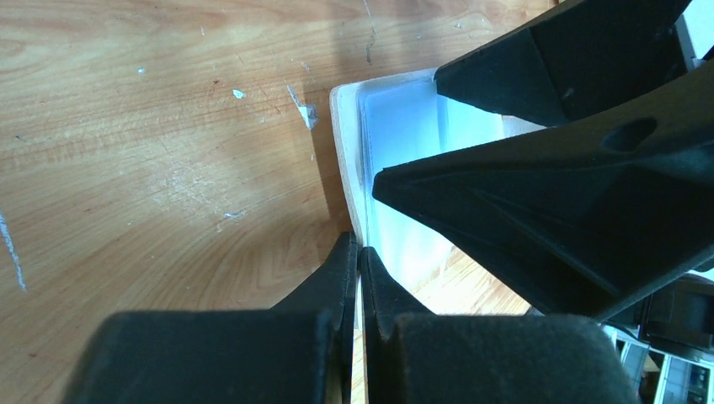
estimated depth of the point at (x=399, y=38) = 17 cm
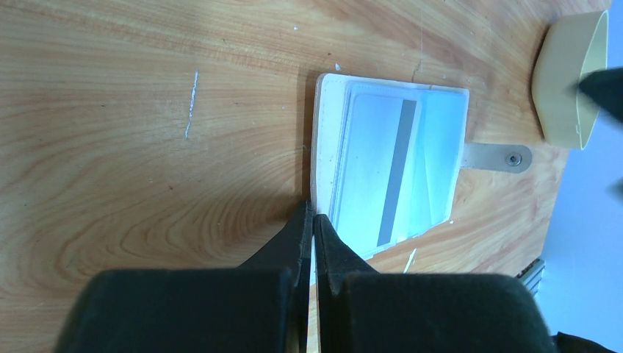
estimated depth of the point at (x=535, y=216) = 52 cm
